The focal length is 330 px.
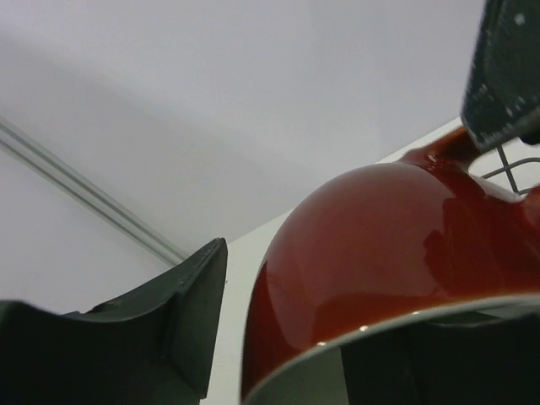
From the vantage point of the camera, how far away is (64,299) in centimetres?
51.2

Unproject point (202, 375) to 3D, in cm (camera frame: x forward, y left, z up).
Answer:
(10.6, 2.3, -5.6)

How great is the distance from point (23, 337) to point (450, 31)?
19.08 inches

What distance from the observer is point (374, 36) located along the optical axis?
406mm

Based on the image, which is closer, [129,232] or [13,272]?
[13,272]

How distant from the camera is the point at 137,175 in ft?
1.92

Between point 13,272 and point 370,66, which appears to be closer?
point 370,66

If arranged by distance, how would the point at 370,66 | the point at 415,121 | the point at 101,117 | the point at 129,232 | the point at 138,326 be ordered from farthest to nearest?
the point at 129,232 → the point at 101,117 → the point at 415,121 → the point at 370,66 → the point at 138,326

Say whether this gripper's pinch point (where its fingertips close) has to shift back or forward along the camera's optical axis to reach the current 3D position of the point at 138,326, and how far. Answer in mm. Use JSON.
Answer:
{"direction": "back", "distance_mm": 89}

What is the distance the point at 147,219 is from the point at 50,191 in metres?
0.17

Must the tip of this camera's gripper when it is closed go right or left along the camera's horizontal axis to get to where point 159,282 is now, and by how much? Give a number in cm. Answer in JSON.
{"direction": "left", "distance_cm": 3.4}

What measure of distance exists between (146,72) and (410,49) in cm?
35.7

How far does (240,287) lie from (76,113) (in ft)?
1.25

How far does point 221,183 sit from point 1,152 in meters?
0.36

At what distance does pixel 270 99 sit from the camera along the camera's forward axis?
1.546ft

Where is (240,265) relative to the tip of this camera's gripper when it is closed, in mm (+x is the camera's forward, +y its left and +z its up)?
(443, 61, -93)

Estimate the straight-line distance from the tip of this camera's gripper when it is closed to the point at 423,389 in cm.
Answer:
9.5

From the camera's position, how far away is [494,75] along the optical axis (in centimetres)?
7.2

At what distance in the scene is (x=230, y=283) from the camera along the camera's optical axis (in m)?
0.58

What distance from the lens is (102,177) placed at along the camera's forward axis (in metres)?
0.60

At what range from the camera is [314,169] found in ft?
1.78

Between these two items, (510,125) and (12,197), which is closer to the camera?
(510,125)

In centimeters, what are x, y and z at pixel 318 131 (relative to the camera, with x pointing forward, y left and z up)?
(49.7, -6.7, 10.8)

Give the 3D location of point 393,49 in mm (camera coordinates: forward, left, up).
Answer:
(413, -151, 194)

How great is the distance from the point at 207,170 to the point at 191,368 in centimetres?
49.0

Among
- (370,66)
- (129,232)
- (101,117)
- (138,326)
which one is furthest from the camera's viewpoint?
(129,232)

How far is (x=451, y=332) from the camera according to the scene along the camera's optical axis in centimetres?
4.5
